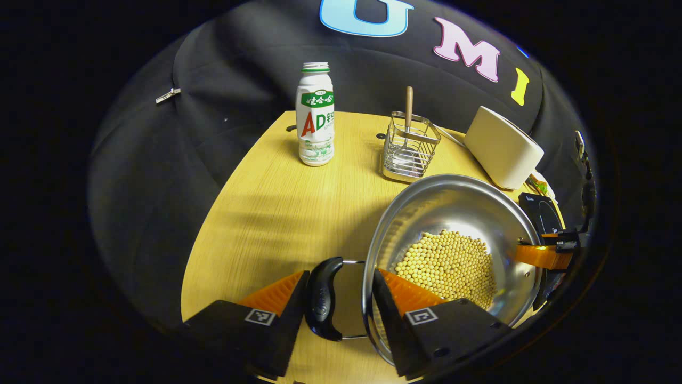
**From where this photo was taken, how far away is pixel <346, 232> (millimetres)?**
200 millimetres or so.

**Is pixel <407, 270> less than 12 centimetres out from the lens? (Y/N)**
N

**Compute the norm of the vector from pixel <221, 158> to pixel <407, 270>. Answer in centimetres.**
Roughly 72.4 centimetres.

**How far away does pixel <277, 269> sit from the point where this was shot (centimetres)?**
Around 15.6 centimetres.

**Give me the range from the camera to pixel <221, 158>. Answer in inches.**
I'd say 21.6 inches.

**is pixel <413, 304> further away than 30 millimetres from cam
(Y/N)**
Y

